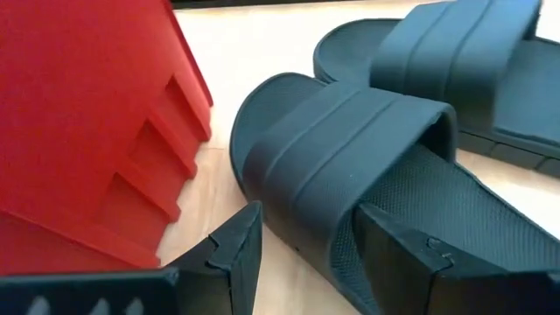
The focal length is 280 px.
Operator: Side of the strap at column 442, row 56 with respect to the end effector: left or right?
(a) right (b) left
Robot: a
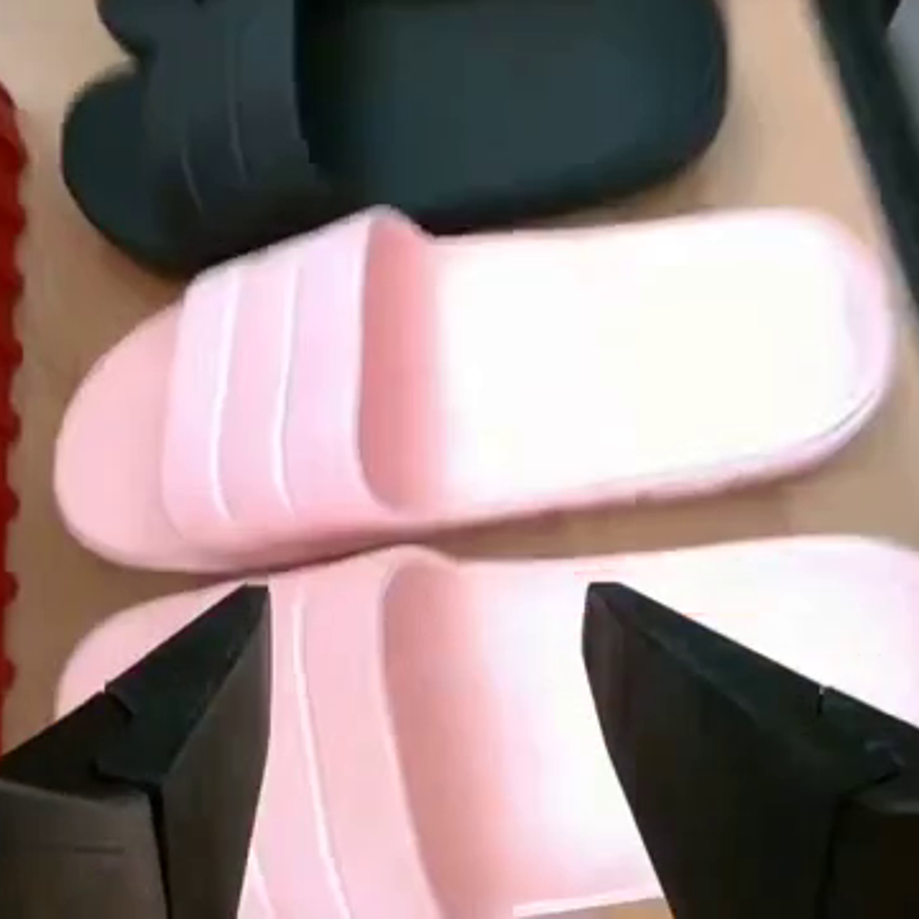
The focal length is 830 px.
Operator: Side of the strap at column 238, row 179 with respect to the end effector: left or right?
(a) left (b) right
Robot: a
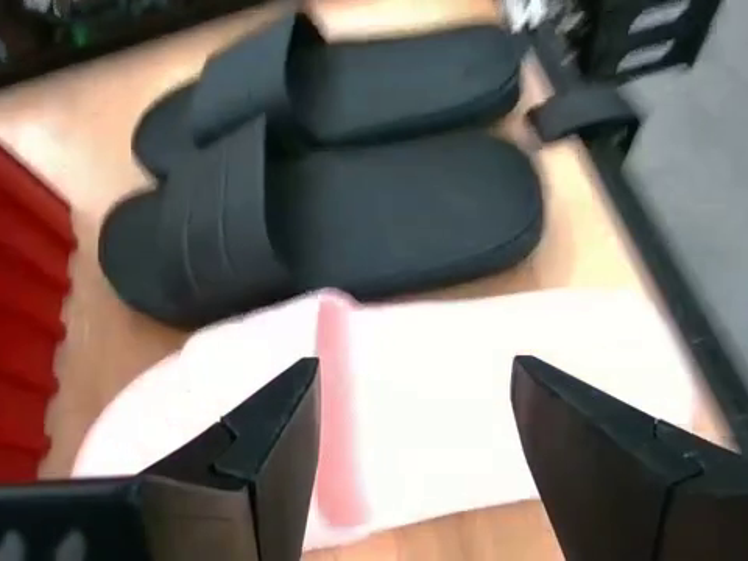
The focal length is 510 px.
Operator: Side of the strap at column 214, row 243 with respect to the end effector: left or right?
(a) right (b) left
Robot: b
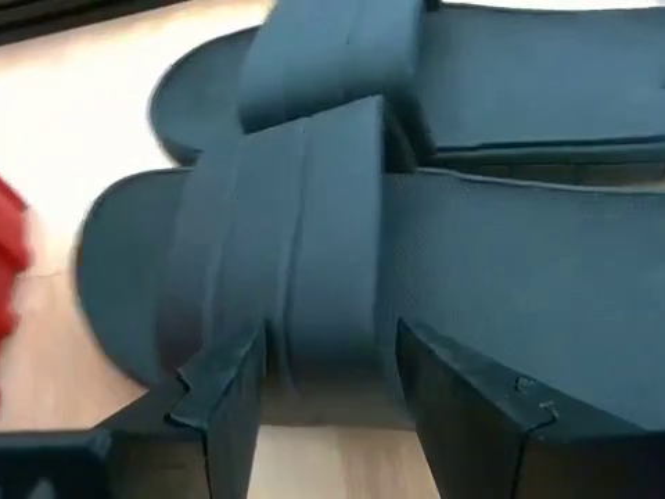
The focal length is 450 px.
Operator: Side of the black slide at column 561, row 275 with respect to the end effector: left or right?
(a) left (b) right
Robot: b
